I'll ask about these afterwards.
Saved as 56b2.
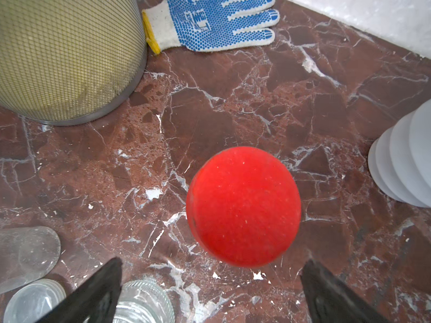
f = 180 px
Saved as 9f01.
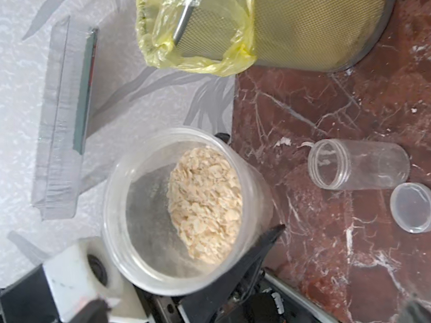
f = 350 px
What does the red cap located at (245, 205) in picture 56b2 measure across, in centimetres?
6 centimetres
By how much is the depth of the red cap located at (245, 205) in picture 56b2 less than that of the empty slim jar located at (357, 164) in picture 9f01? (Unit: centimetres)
28 centimetres
